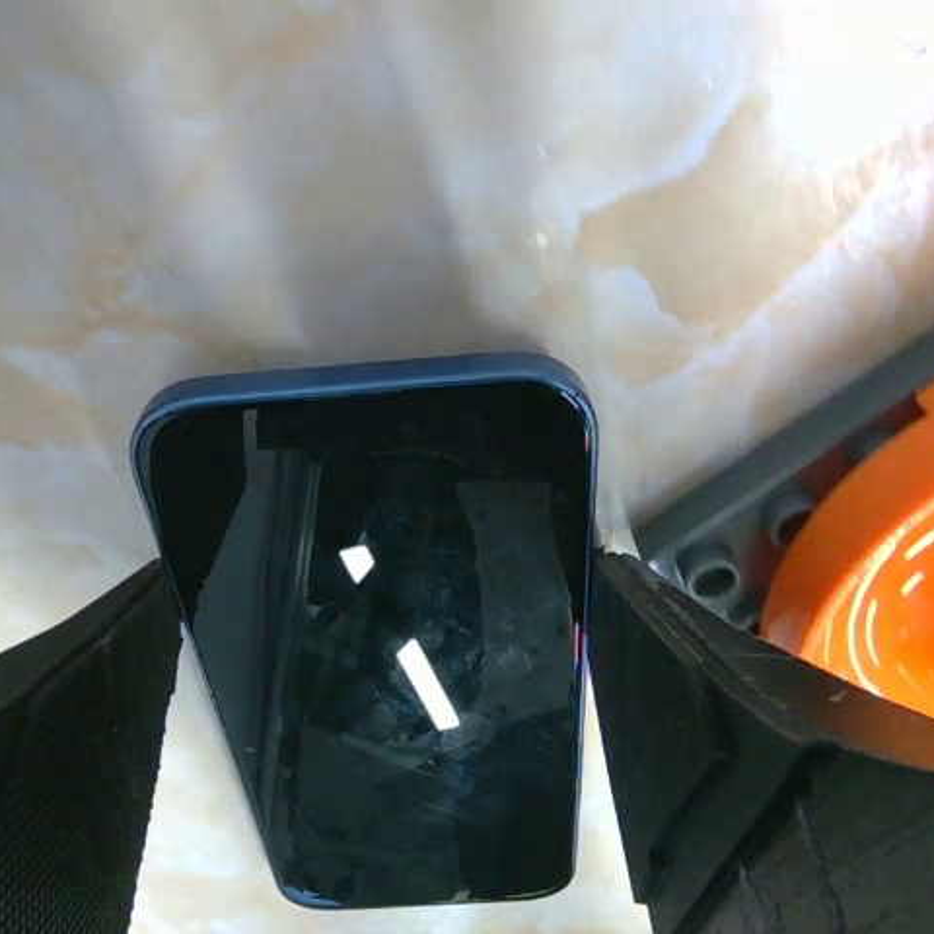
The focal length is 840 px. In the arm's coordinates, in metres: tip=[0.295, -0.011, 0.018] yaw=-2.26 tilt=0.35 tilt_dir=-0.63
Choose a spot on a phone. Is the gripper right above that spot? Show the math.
Phone: pixel (366, 491)
Spot straight below the gripper: (395, 576)
Error right in the picture ≈ -0.005 m
Error up in the picture ≈ 0.020 m
Picture right, in the arm's axes = (cos(yaw), sin(yaw)) = (cos(-2.26), sin(-2.26)) = (-0.636, -0.772)
Picture up, in the arm's axes = (-sin(yaw), cos(yaw)) = (0.772, -0.636)
Move = error right · picture right + error up · picture up = -0.005 · (-0.636, -0.772) + 0.020 · (0.772, -0.636) = (0.019, -0.009) m
Target = tip + move = (0.295, -0.011) + (0.019, -0.009) = (0.314, -0.020) m
Length of the move = √(0.019² + (-0.009)²) = 0.021 m
Lined up (within 0.02 m)? 0.021 ≥ 0.02, so no
